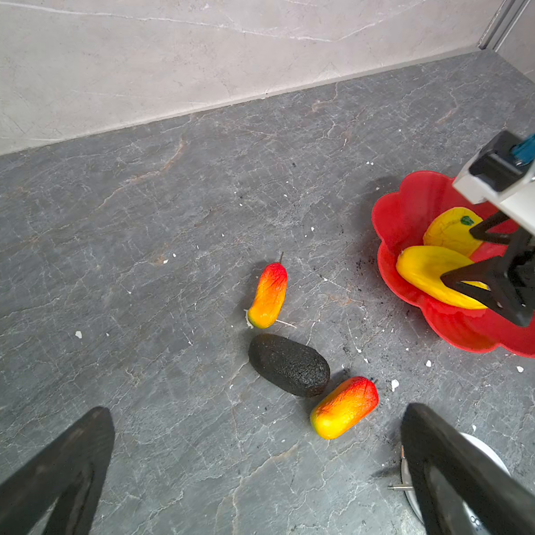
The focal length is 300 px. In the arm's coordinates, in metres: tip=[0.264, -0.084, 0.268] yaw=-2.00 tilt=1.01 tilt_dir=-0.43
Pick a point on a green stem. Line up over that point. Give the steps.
Green stem: pixel (467, 220)
Spot straight below the gripper: (252, 445)
Offset right in the picture ≈ 0.266 m
Offset up in the picture ≈ 0.223 m
Picture right, in the arm's axes = (cos(yaw), sin(yaw)) = (cos(-2.00), sin(-2.00)) = (-0.416, -0.909)
Picture up, in the arm's axes = (-sin(yaw), cos(yaw)) = (0.909, -0.416)
Move = offset right × picture right + offset up × picture up = 0.266 × (-0.416, -0.909) + 0.223 × (0.909, -0.416) = (0.092, -0.335) m
Target = tip + move = (0.264, -0.084) + (0.092, -0.335) = (0.356, -0.419) m
Length of the move = √(0.092² + (-0.335)²) = 0.347 m
Already lined up (within 0.02 m)? 0.347 ≥ 0.02, so no
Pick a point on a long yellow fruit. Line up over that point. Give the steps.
Long yellow fruit: pixel (427, 273)
Spot straight below the gripper: (252, 445)
Offset right in the picture ≈ 0.212 m
Offset up in the picture ≈ 0.167 m
Picture right, in the arm's axes = (cos(yaw), sin(yaw)) = (cos(-2.00), sin(-2.00)) = (-0.416, -0.909)
Picture up, in the arm's axes = (-sin(yaw), cos(yaw)) = (0.909, -0.416)
Move = offset right × picture right + offset up × picture up = 0.212 × (-0.416, -0.909) + 0.167 × (0.909, -0.416) = (0.064, -0.262) m
Target = tip + move = (0.264, -0.084) + (0.064, -0.262) = (0.328, -0.346) m
Length of the move = √(0.064² + (-0.262)²) = 0.270 m
Already lined up (within 0.02 m)? 0.270 ≥ 0.02, so no
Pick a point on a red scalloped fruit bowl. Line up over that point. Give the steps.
Red scalloped fruit bowl: pixel (402, 208)
Spot straight below the gripper: (252, 445)
Offset right in the picture ≈ 0.224 m
Offset up in the picture ≈ 0.286 m
Picture right, in the arm's axes = (cos(yaw), sin(yaw)) = (cos(-2.00), sin(-2.00)) = (-0.416, -0.909)
Picture up, in the arm's axes = (-sin(yaw), cos(yaw)) = (0.909, -0.416)
Move = offset right × picture right + offset up × picture up = 0.224 × (-0.416, -0.909) + 0.286 × (0.909, -0.416) = (0.167, -0.323) m
Target = tip + move = (0.264, -0.084) + (0.167, -0.323) = (0.431, -0.407) m
Length of the move = √(0.167² + (-0.323)²) = 0.364 m
Already lined up (within 0.02 m)? 0.364 ≥ 0.02, so no
